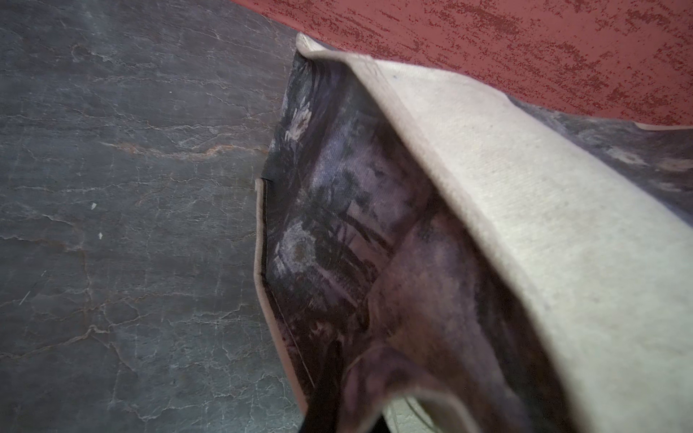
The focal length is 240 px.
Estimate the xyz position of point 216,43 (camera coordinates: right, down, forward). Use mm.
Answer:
(-184, -230, 348)

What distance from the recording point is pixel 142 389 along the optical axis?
18.3 cm

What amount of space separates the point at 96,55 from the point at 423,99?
394mm

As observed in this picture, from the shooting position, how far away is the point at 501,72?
0.448m

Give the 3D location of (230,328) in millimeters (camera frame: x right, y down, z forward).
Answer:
(-101, 95, 215)

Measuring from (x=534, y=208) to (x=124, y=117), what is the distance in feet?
1.196

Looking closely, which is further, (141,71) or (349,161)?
(141,71)

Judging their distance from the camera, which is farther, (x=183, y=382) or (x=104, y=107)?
(x=104, y=107)

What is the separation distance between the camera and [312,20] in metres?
0.427

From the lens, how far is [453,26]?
400mm

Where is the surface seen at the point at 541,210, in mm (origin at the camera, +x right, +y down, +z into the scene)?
(53, -1, 65)

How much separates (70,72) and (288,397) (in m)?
0.391

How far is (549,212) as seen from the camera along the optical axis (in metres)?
0.065

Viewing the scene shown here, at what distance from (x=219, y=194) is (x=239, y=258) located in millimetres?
71

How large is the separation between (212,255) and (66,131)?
0.187 m

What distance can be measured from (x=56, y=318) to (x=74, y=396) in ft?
0.184

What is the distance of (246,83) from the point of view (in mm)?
336

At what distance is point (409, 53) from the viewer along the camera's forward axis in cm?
44.7

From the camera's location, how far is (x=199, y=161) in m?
0.269

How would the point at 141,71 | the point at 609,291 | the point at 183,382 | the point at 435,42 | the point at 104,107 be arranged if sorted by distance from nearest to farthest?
the point at 609,291, the point at 183,382, the point at 104,107, the point at 141,71, the point at 435,42

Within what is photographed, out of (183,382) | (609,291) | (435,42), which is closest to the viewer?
(609,291)

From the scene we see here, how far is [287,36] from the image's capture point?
1.325 ft

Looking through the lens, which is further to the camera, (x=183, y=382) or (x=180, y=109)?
(x=180, y=109)
